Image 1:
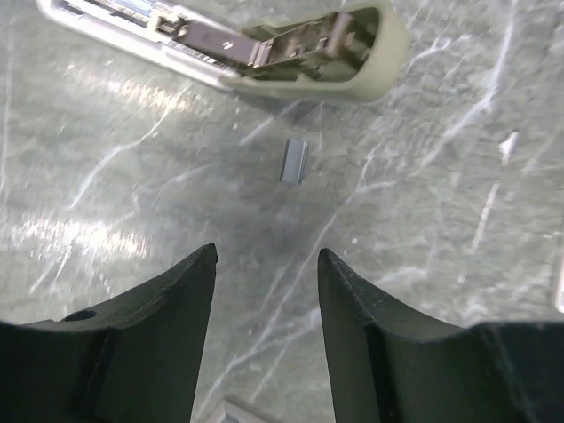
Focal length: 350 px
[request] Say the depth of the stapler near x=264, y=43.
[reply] 15.5 centimeters.
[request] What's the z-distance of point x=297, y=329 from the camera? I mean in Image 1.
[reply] 24.6 centimeters.
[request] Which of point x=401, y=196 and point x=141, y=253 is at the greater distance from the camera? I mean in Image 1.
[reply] Point x=401, y=196.
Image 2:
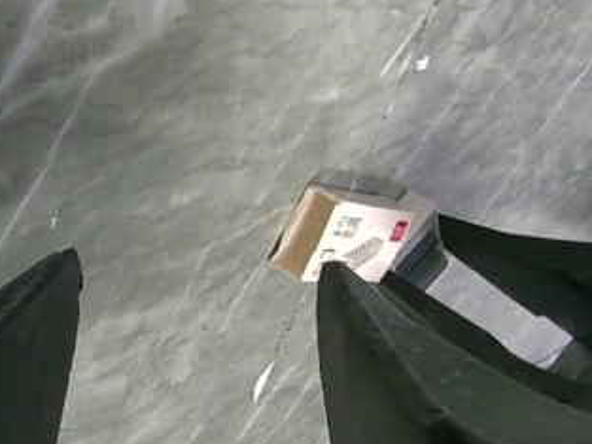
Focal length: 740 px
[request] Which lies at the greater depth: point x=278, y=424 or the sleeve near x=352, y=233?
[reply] Point x=278, y=424.
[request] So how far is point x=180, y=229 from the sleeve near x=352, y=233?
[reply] 6.8 centimeters.
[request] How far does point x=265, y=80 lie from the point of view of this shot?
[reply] 20.1 centimeters.
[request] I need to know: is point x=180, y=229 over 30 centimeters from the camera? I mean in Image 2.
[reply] Nope.
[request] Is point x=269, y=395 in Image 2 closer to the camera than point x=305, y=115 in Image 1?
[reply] Nope.
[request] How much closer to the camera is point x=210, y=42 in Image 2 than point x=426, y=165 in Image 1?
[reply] 6.5 centimeters.
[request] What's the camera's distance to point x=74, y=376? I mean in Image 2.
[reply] 21.2 centimeters.
